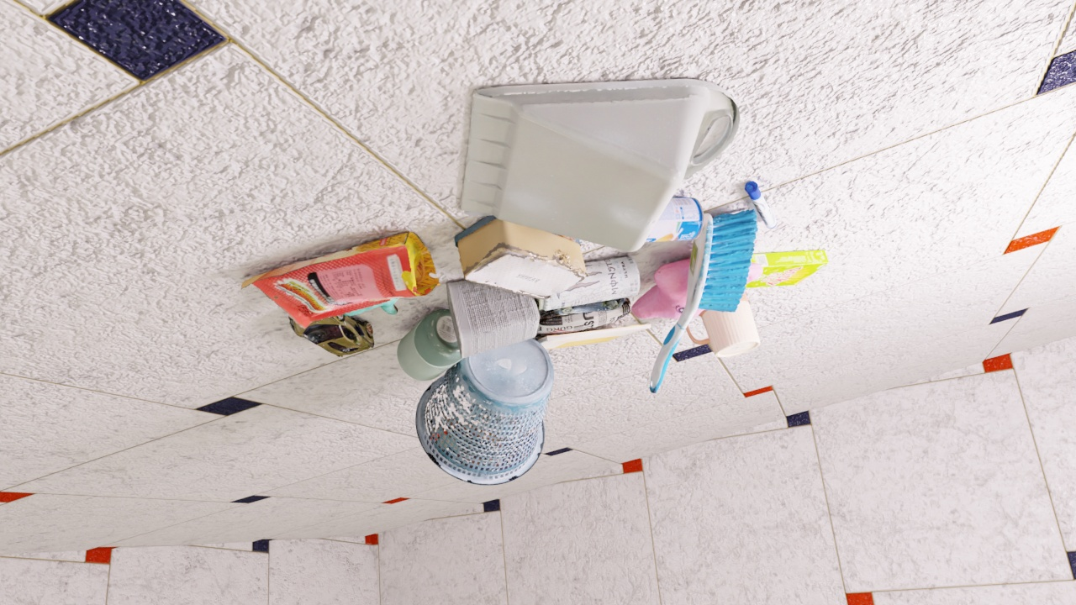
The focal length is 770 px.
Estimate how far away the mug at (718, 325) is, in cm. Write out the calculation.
Edges: (690, 339), (753, 314)
True span parallel to the image plane ≈ 11.5 cm
Span in the image = √((753 - 690)² + (339 - 314)²) = 68 px
Depth = focal length × true span / span in the image = 770 × 11.5 / 68 = 130.2 cm
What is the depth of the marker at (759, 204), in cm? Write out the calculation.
Edges: (748, 180), (772, 228)
True span parallel to the image plane ≈ 7.0 cm
Span in the image = √((772 - 748)² + (228 - 180)²) = 54 px
Depth = focal length × true span / span in the image = 770 × 7.0 / 54 = 99.8 cm
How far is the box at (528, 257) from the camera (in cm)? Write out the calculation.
Edges: (455, 242), (585, 275)
True span parallel to the image plane ≈ 16.7 cm
Span in the image = √((585 - 455)² + (275 - 242)²) = 134 px
Depth = focal length × true span / span in the image = 770 × 16.7 / 134 = 96.0 cm
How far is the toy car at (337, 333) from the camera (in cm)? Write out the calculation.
Edges: (295, 333), (372, 328)
True span parallel to the image plane ≈ 10.9 cm
Span in the image = √((372 - 295)² + (333 - 328)²) = 77 px
Depth = focal length × true span / span in the image = 770 × 10.9 / 77 = 109.0 cm
